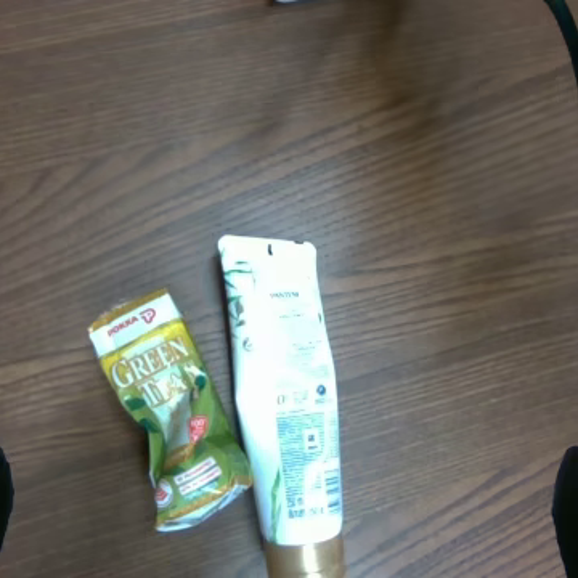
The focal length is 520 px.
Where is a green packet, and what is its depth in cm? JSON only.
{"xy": [199, 472], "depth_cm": 28.0}
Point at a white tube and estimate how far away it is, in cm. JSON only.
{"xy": [284, 382], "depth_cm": 31.8}
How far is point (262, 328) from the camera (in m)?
0.32
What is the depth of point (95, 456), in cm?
33.0
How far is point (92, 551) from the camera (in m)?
0.32
